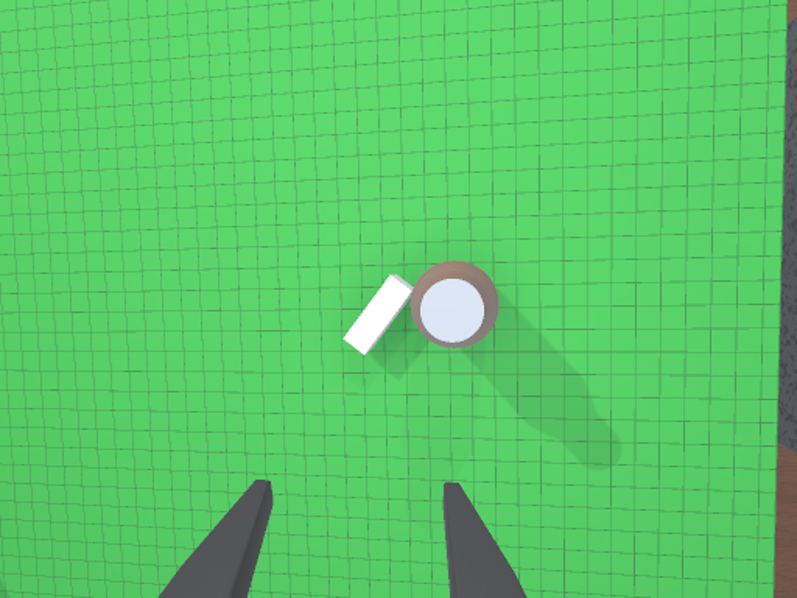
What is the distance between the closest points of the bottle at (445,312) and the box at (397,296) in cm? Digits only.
0.6
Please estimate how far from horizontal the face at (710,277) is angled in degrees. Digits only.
0
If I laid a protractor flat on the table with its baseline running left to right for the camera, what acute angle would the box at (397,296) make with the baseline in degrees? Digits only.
53
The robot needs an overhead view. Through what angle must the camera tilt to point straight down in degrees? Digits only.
9
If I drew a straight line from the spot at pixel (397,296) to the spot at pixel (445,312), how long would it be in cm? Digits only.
10.4
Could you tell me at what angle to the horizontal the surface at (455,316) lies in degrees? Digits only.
0
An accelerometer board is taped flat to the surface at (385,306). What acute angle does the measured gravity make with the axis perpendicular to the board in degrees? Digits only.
1
